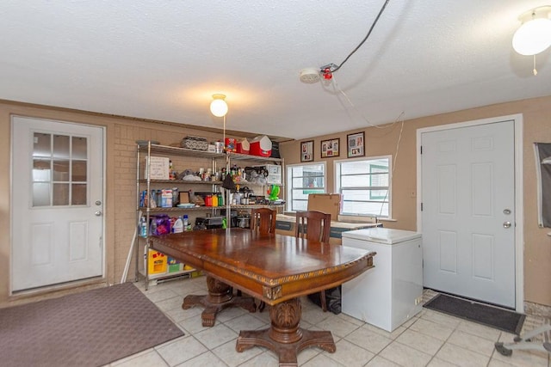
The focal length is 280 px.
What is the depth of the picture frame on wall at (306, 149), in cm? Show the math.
Endpoints: (307, 140), (307, 161)
True size ≈ 38.7 cm
Size in pixels = 161 - 140 = 21 px
Distance = focal length · true size / size in pixels = 280 · 38.7 / 21 = 516.0 cm
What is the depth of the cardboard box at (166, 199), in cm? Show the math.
Endpoints: (166, 189), (166, 207)
True size ≈ 25.4 cm
Size in pixels = 207 - 189 = 18 px
Distance = focal length · true size / size in pixels = 280 · 25.4 / 18 = 395.1 cm
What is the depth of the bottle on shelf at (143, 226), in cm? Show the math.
Endpoints: (143, 216), (143, 237)
True size ≈ 28.6 cm
Size in pixels = 237 - 216 = 21 px
Distance = focal length · true size / size in pixels = 280 · 28.6 / 21 = 381.3 cm
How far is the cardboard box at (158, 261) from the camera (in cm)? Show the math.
Endpoints: (153, 249), (153, 274)
True size ≈ 32.5 cm
Size in pixels = 274 - 249 = 25 px
Distance = focal length · true size / size in pixels = 280 · 32.5 / 25 = 364.0 cm
